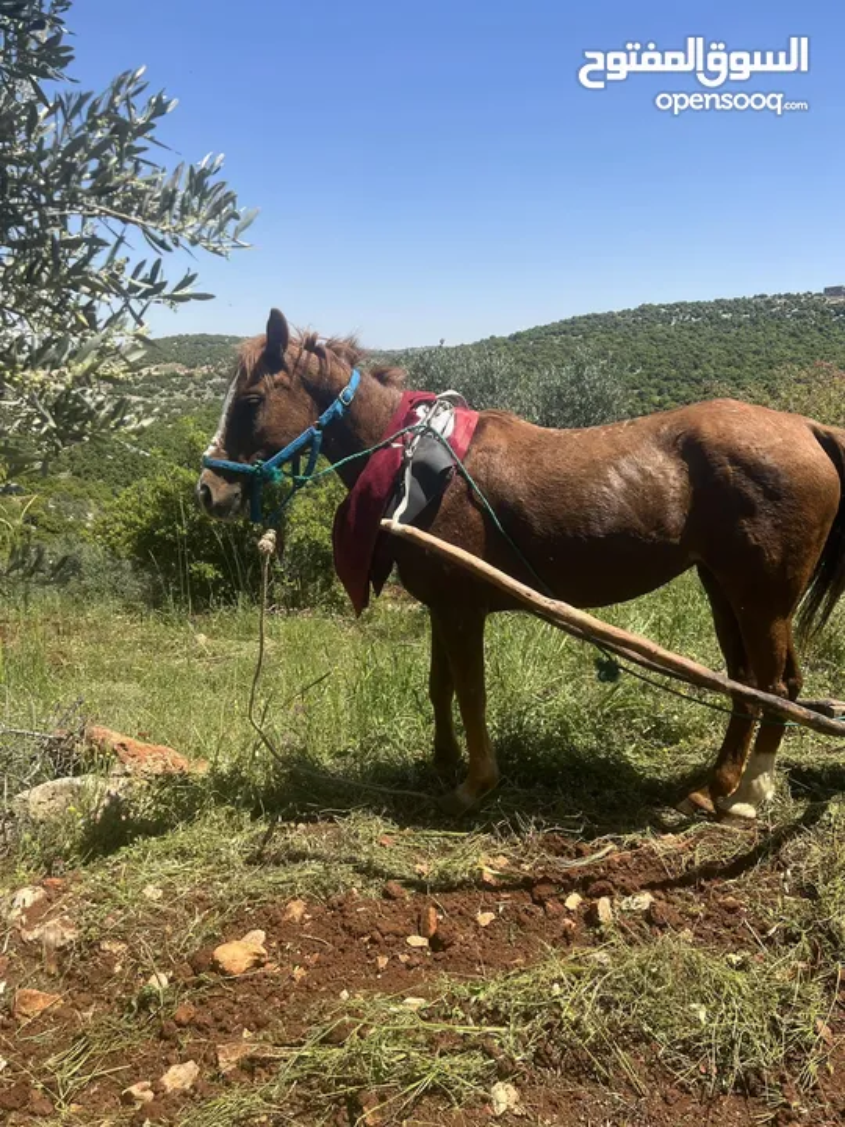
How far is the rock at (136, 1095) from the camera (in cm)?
194.4
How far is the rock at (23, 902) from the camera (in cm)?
267.6
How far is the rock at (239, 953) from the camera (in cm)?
238.7
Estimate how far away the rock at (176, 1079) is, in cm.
198.1
